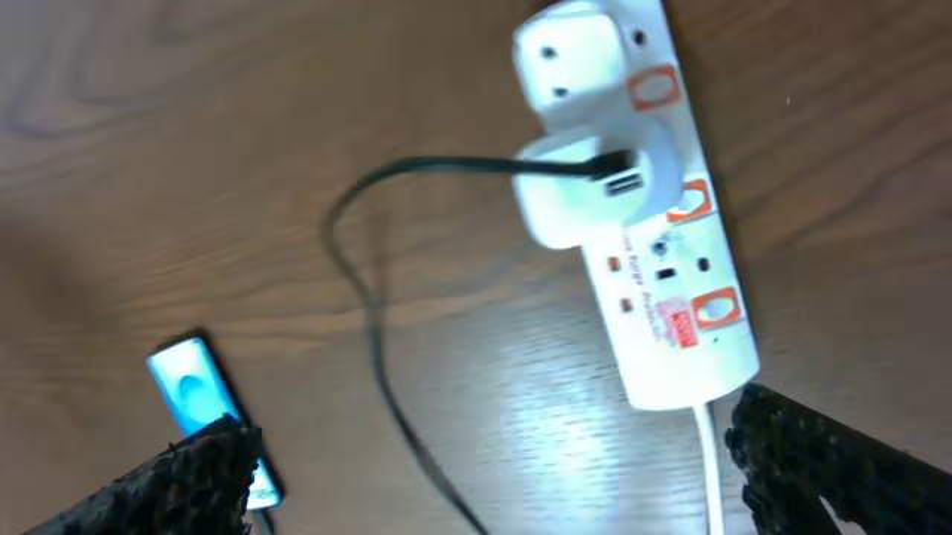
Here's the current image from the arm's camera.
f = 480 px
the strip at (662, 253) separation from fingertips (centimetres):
17.2
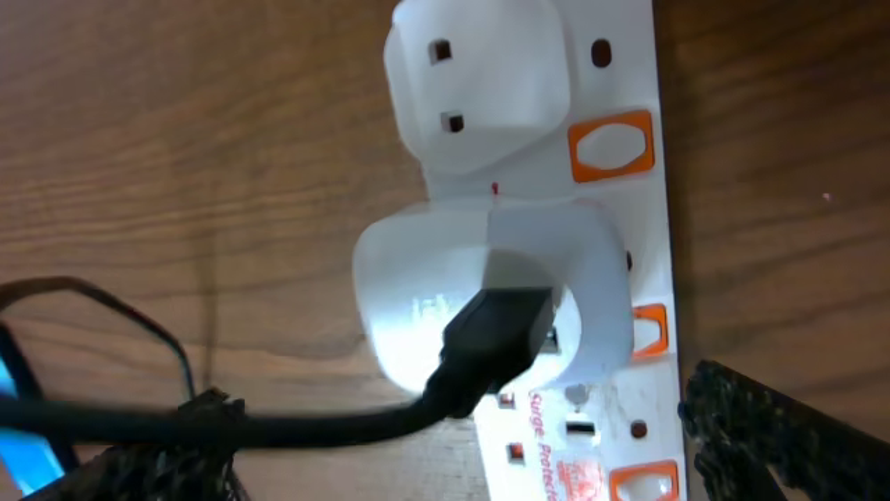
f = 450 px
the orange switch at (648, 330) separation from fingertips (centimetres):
7.1
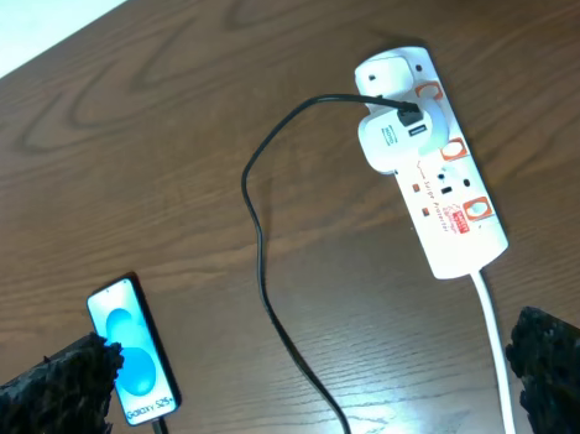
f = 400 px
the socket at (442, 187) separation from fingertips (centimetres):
28.2
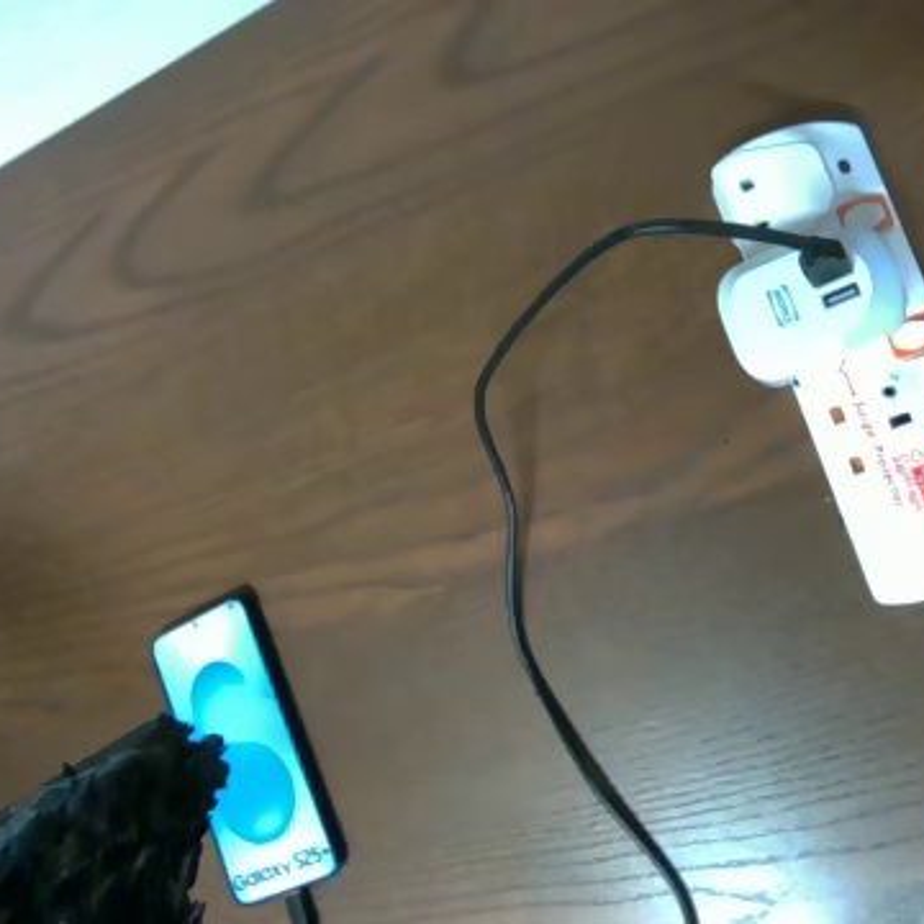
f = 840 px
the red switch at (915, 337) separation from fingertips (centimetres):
29.3
